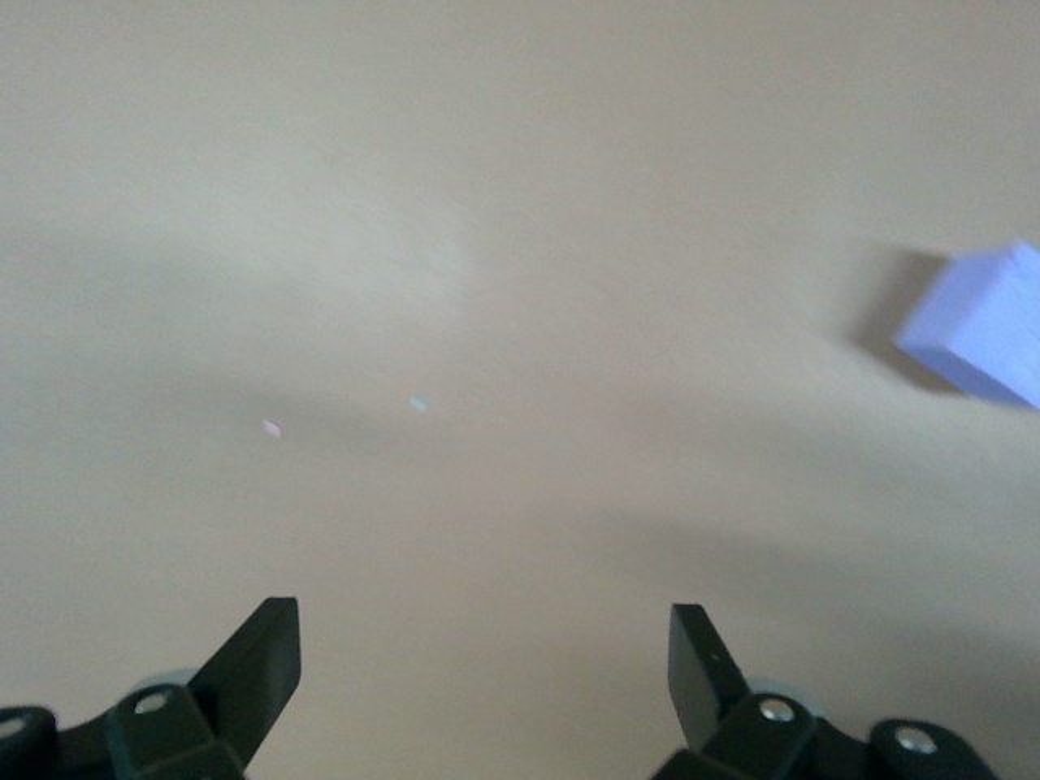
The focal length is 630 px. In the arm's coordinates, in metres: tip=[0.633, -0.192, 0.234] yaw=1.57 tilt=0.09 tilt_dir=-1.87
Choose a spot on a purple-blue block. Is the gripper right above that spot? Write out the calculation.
Purple-blue block: pixel (972, 329)
Where the gripper would land: (541, 471)
Error right in the picture ≈ 0.222 m
Error up in the picture ≈ 0.083 m
Picture right, in the arm's axes = (cos(yaw), sin(yaw)) = (cos(1.57), sin(1.57)) = (0.001, 1.000)
Picture up, in the arm's axes = (-sin(yaw), cos(yaw)) = (-1.000, 0.001)
Move = error right × picture right + error up × picture up = 0.222 × (0.001, 1.000) + 0.083 × (-1.000, 0.001) = (-0.083, 0.222) m
New position = tip + move = (0.633, -0.192) + (-0.083, 0.222) = (0.550, 0.030) m
Distance to move = √((-0.083)² + 0.222²) = 0.237 m
Lined up (within 0.02 m)? 0.237 ≥ 0.02, so no
